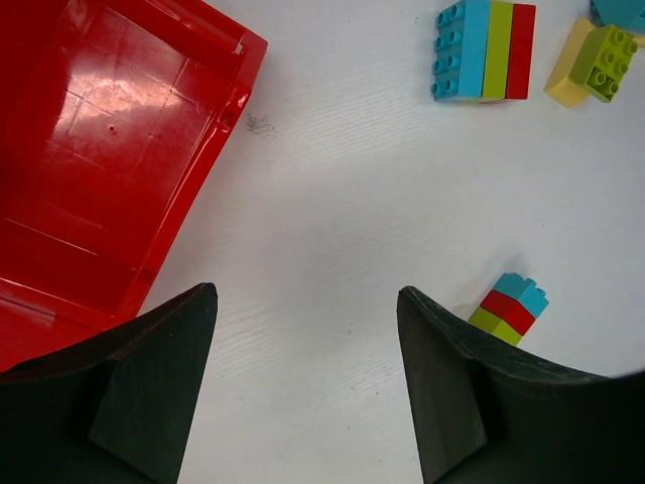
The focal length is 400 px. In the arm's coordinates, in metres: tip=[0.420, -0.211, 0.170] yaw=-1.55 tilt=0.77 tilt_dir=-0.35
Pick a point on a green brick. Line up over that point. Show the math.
Green brick: at (608, 50)
Spot straight below the gripper: (245, 238)
Gap right in the image ≈ 0.262 m
Gap up in the image ≈ 0.136 m
Image right, in the arm's axes = (cos(yaw), sin(yaw)) = (cos(-1.55), sin(-1.55)) = (0.021, -1.000)
Image up, in the arm's axes = (-sin(yaw), cos(yaw)) = (1.000, 0.021)
Move = gap right × image right + gap up × image up = 0.262 × (0.021, -1.000) + 0.136 × (1.000, 0.021) = (0.142, -0.259) m
New position = tip + move = (0.420, -0.211) + (0.142, -0.259) = (0.562, -0.470) m
Length of the move = √(0.142² + (-0.259)²) = 0.295 m
Lined up to begin with (within 0.02 m)? 0.295 ≥ 0.02, so no
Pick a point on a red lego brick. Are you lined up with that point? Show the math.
Red lego brick: at (496, 303)
Spot straight below the gripper: (245, 238)
Gap right in the image ≈ 0.214 m
Gap up in the image ≈ -0.064 m
Image right, in the arm's axes = (cos(yaw), sin(yaw)) = (cos(-1.55), sin(-1.55)) = (0.021, -1.000)
Image up, in the arm's axes = (-sin(yaw), cos(yaw)) = (1.000, 0.021)
Move = gap right × image right + gap up × image up = 0.214 × (0.021, -1.000) + (-0.064) × (1.000, 0.021) = (-0.060, -0.215) m
New position = tip + move = (0.420, -0.211) + (-0.060, -0.215) = (0.360, -0.426) m
Length of the move = √((-0.060)² + (-0.215)²) = 0.223 m
Lined up (within 0.02 m)? 0.223 ≥ 0.02, so no
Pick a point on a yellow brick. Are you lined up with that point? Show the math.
Yellow brick: at (560, 88)
Spot straight below the gripper: (245, 238)
Gap right in the image ≈ 0.254 m
Gap up in the image ≈ 0.116 m
Image right, in the arm's axes = (cos(yaw), sin(yaw)) = (cos(-1.55), sin(-1.55)) = (0.021, -1.000)
Image up, in the arm's axes = (-sin(yaw), cos(yaw)) = (1.000, 0.021)
Move = gap right × image right + gap up × image up = 0.254 × (0.021, -1.000) + 0.116 × (1.000, 0.021) = (0.121, -0.252) m
New position = tip + move = (0.420, -0.211) + (0.121, -0.252) = (0.541, -0.463) m
Length of the move = √(0.121² + (-0.252)²) = 0.280 m
Lined up (within 0.02 m)? 0.280 ≥ 0.02, so no
